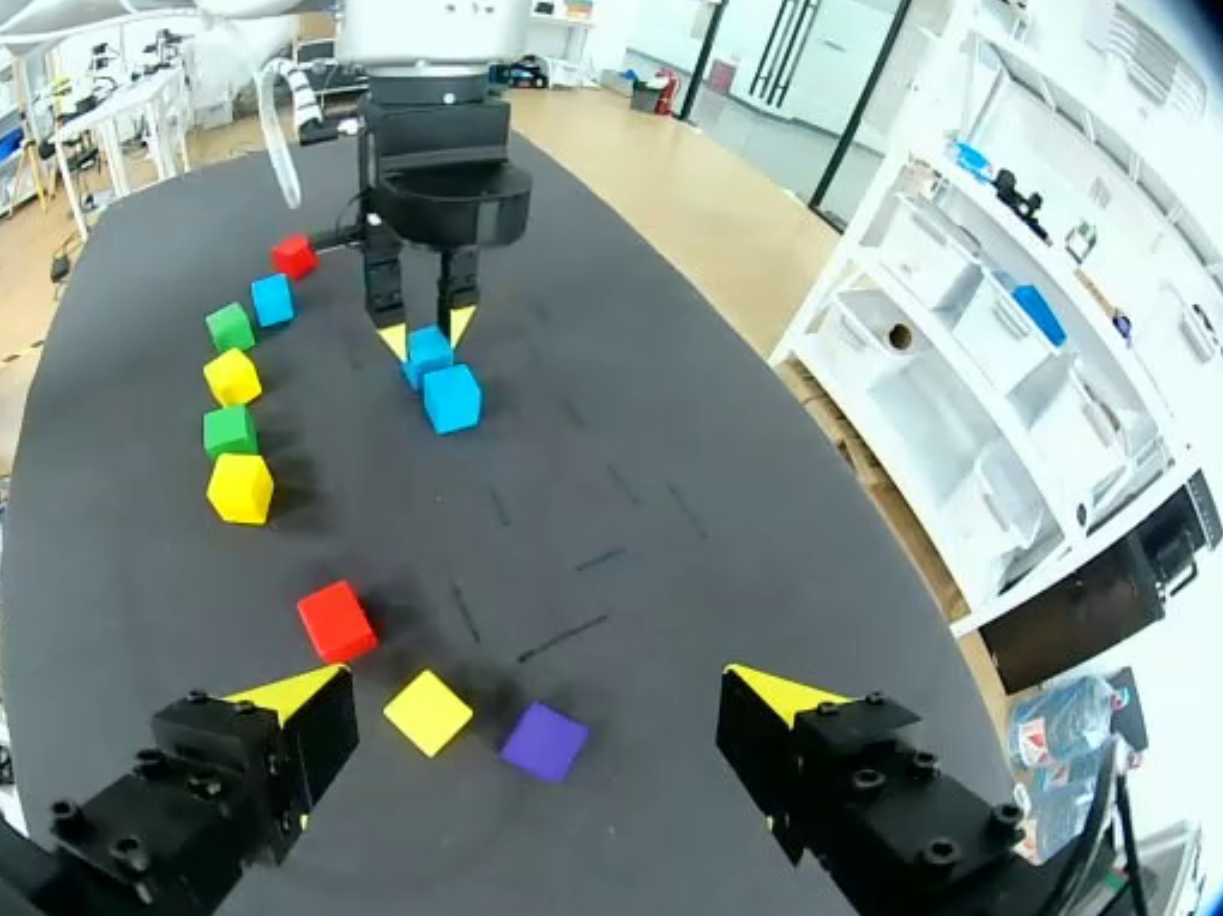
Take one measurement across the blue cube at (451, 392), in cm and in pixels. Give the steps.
Physical span ≈ 4.0 cm
Opposite edges: (445, 369), (460, 427)
Apparent span = √((460 − 445)² + (427 − 369)²) = 60 px
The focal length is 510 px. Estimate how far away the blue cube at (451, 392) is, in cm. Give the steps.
Distance from the camera = focal length × physical span ÷ apparent span = 510 × 4.0 ÷ 60 = 34.0 cm
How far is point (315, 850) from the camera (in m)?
0.187
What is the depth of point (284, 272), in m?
0.384
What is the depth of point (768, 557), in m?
0.327
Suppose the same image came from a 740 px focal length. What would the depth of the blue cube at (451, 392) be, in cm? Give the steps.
Distance from the camera = focal length × physical span ÷ apparent span = 740 × 4.0 ÷ 60 = 49.3 cm
